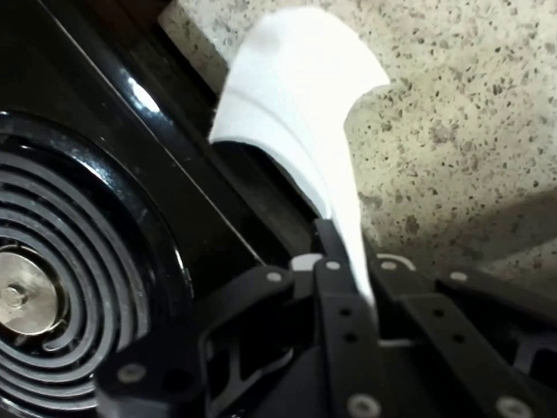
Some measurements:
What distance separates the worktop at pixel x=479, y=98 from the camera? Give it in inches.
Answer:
9.5 in
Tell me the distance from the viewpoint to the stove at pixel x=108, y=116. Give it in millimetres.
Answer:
230 mm
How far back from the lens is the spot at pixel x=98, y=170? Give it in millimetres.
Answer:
238 mm
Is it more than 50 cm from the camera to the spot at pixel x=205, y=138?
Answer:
no
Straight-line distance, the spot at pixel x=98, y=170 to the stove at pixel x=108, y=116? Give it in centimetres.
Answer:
3.1 cm
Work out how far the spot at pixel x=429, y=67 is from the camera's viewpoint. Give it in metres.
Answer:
0.241 m
